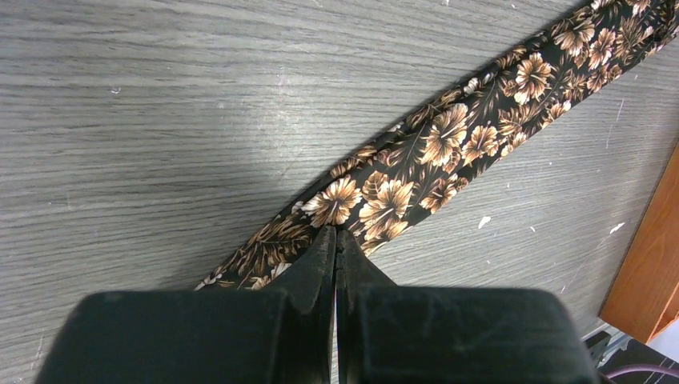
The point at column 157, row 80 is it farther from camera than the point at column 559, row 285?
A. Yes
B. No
B
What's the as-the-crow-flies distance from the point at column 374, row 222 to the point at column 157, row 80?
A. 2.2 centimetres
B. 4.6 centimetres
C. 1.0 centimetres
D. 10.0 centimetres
D
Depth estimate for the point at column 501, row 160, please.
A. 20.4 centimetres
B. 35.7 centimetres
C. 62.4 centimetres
A
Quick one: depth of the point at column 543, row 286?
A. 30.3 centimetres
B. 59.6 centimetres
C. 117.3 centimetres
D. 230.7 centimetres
A
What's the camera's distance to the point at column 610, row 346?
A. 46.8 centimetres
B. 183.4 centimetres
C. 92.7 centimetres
A
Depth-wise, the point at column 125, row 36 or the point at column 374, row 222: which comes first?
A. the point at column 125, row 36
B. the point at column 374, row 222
A
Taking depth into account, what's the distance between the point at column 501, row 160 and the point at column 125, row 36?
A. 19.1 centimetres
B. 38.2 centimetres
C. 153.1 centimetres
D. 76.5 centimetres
A
